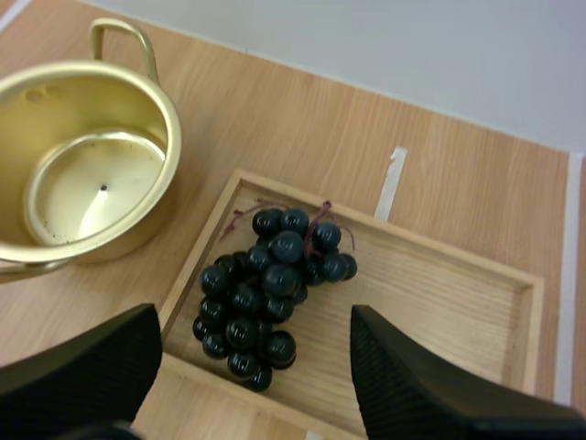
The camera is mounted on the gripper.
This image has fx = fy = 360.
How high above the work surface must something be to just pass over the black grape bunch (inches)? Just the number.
2.6
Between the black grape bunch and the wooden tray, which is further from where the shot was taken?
wooden tray
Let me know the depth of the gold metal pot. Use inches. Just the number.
12.7
